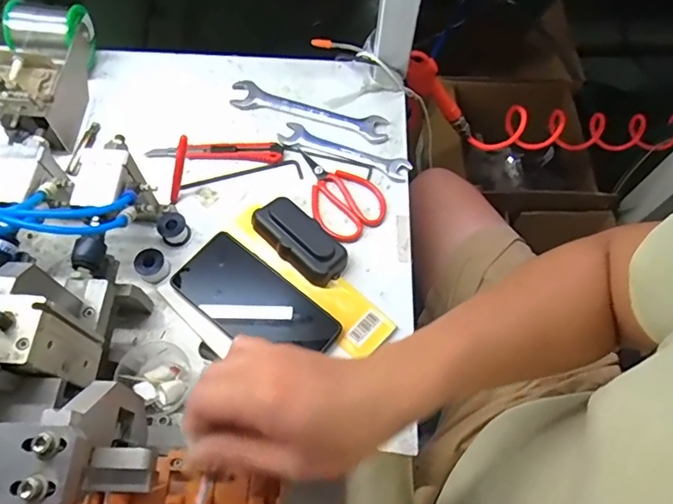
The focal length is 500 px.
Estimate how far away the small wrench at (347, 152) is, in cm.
58.8
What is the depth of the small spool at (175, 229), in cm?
53.1
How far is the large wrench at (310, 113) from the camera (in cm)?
61.5
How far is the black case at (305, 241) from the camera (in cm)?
52.3
